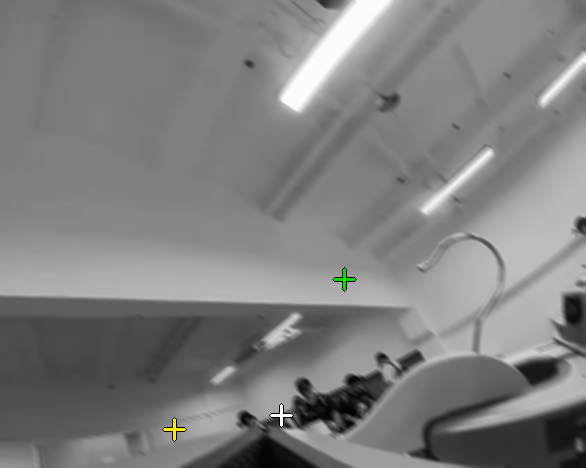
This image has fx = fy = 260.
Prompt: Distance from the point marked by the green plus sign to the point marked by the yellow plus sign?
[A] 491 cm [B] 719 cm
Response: [A] 491 cm

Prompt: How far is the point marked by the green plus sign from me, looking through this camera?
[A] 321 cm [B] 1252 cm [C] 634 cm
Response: [A] 321 cm

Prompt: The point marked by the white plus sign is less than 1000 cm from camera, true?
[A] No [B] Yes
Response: [B] Yes

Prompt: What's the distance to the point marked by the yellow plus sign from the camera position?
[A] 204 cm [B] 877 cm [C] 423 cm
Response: [C] 423 cm

